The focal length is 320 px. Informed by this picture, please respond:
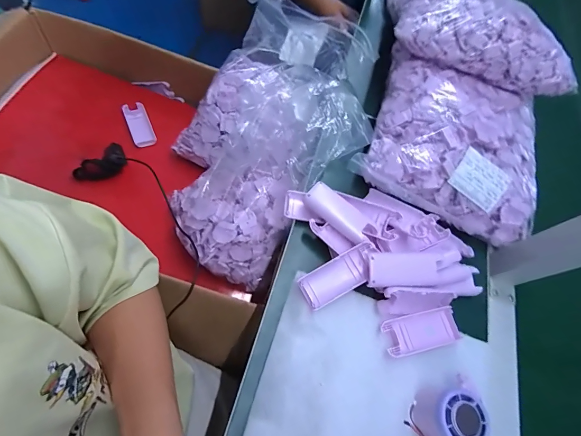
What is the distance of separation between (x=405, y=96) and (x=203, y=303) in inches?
17.55

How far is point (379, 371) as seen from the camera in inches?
14.47

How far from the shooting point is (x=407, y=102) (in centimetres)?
48.4

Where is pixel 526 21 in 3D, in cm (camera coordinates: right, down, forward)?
(36.1, -29.9, 48.3)

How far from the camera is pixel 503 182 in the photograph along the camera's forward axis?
1.424 feet

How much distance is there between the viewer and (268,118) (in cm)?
56.9

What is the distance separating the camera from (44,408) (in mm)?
197

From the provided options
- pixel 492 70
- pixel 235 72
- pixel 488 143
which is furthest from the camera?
pixel 235 72

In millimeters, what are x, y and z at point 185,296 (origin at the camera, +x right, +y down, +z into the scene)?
(-152, 114, 458)

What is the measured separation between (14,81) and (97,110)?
0.174 meters

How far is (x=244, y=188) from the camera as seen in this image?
56.7 centimetres

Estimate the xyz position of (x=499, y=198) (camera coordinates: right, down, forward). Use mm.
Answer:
(289, -27, 437)

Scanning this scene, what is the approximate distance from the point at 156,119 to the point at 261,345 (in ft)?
1.787

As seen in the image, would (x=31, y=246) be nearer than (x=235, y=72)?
Yes

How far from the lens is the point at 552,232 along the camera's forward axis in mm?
388

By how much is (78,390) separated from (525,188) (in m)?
0.567

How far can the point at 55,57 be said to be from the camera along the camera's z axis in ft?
2.204

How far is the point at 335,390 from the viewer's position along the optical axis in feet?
1.173

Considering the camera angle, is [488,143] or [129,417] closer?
[129,417]

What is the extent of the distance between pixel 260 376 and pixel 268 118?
0.416 meters

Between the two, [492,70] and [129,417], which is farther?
[492,70]

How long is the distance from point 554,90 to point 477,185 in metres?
0.228

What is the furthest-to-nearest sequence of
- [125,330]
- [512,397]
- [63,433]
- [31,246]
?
[512,397] > [125,330] > [63,433] > [31,246]
